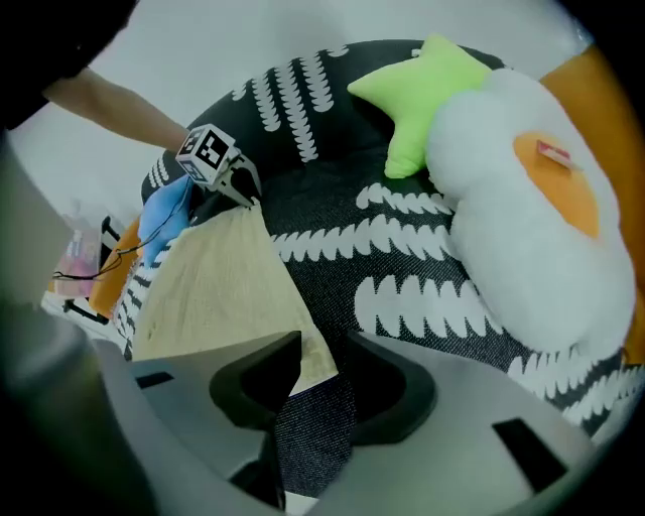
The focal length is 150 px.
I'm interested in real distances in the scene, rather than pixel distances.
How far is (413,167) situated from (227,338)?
345mm

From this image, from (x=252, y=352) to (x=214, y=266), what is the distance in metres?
0.19

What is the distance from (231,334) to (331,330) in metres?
0.11

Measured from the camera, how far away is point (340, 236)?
169 millimetres

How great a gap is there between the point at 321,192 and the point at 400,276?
0.615 ft

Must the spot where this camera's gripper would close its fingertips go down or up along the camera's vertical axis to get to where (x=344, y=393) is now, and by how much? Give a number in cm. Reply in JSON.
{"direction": "down", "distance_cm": 5.6}

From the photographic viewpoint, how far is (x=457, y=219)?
0.12 meters

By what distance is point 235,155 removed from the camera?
0.789ft

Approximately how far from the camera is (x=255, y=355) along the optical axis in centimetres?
6.3

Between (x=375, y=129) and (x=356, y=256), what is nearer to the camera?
(x=356, y=256)

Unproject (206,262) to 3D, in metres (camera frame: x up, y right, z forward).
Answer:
(-0.008, -0.190, 0.210)

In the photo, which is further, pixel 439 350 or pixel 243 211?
pixel 243 211

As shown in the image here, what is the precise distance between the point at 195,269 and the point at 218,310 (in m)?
0.11

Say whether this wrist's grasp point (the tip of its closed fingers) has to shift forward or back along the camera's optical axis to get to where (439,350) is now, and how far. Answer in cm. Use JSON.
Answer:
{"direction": "back", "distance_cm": 2.3}

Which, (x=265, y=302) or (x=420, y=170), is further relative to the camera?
(x=420, y=170)

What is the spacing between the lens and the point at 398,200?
0.17m

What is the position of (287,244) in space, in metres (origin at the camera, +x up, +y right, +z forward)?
(0.017, -0.046, 0.192)

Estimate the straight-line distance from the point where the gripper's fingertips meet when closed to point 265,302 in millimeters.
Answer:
70

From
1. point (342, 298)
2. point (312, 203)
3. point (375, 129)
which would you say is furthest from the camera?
point (375, 129)

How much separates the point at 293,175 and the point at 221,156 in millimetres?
175

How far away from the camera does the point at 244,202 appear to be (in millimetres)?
307

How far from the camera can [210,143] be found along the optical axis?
7.04 inches

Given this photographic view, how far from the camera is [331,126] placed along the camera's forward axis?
0.929 ft

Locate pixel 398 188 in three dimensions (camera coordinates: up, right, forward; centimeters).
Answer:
(9.7, 10.5, 19.2)

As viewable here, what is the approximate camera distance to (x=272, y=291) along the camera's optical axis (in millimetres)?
156

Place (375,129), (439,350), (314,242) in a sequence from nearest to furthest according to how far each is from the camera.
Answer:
(439,350)
(314,242)
(375,129)

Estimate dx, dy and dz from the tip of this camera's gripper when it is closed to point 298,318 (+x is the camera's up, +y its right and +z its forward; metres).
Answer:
(-0.002, -0.015, 0.023)
